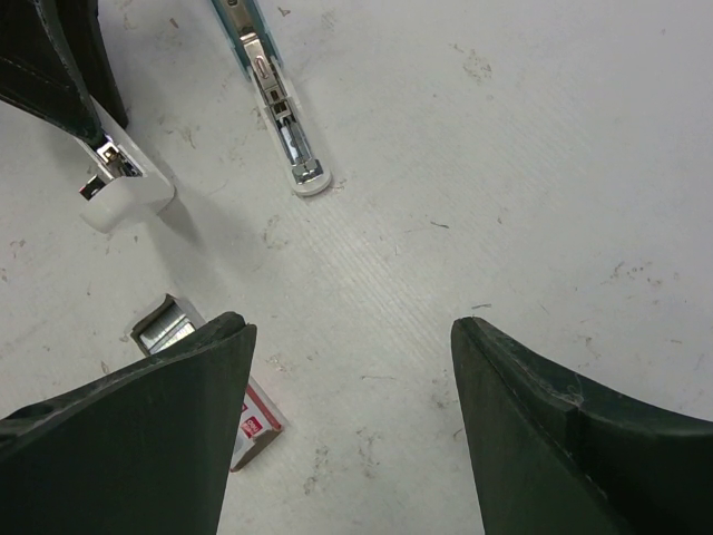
depth reading for pixel 392,454 ... 29.1 centimetres
pixel 422,87 observed depth ... 35.2 centimetres
true distance pixel 50,66 to pixel 541,180 ... 32.6 centimetres
pixel 265,339 observed depth ... 31.8 centimetres
distance from camera to pixel 50,66 ... 30.3 centimetres
depth reading for pixel 541,180 ... 32.3 centimetres
pixel 269,151 distance from lens ... 35.4 centimetres
pixel 501,507 distance from lens ... 10.2 centimetres
